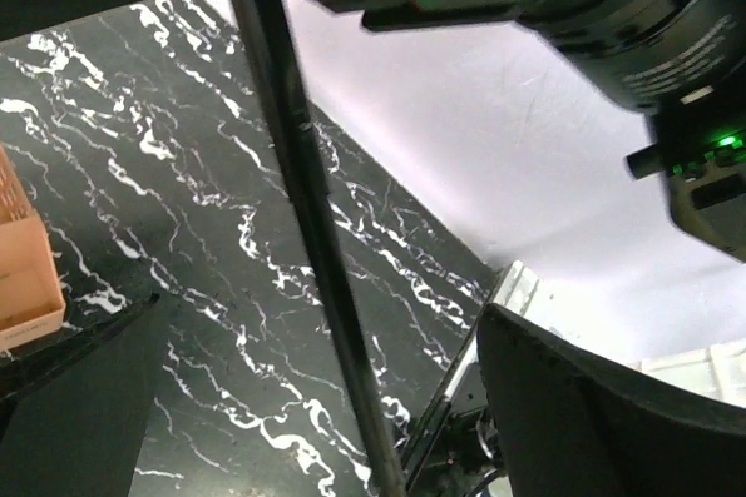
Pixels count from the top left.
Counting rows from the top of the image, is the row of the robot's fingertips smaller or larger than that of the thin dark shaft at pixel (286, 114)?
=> Larger.
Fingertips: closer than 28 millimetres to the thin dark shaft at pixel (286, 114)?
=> No.
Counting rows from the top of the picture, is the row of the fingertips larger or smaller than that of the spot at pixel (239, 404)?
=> Smaller.
